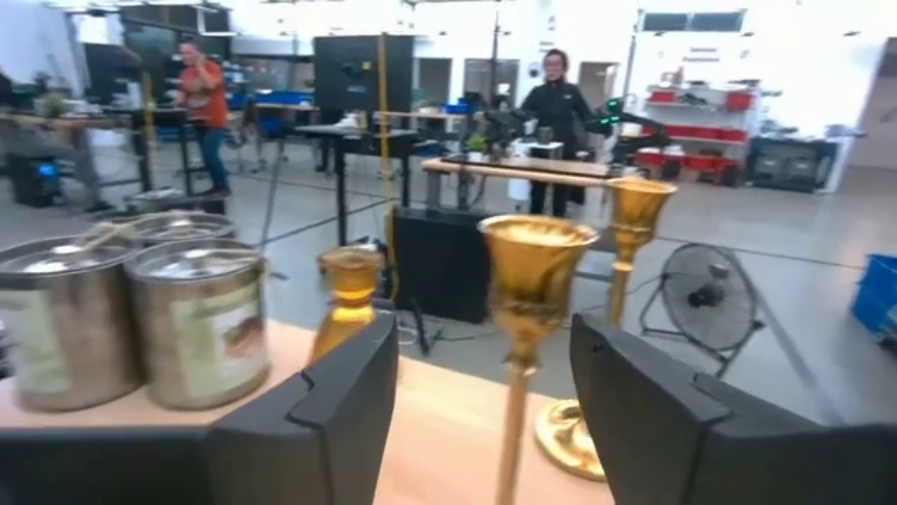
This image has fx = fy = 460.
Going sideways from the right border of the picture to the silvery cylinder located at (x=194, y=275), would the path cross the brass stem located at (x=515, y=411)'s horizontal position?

Yes.

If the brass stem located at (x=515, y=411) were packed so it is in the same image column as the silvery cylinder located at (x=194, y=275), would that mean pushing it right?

No.

